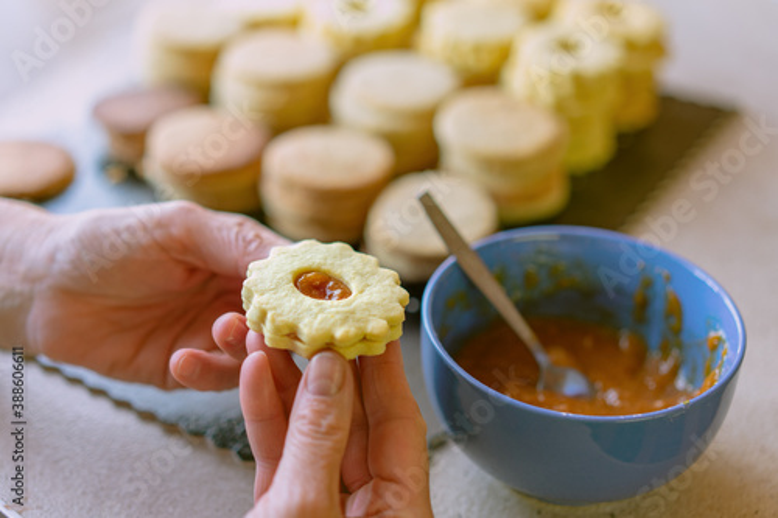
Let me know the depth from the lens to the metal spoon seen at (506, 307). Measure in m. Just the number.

0.506

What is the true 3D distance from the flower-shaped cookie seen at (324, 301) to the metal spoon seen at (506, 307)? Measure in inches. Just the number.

4.0

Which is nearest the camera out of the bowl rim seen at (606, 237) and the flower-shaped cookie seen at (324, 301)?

flower-shaped cookie

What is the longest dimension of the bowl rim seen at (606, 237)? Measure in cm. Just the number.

13.2

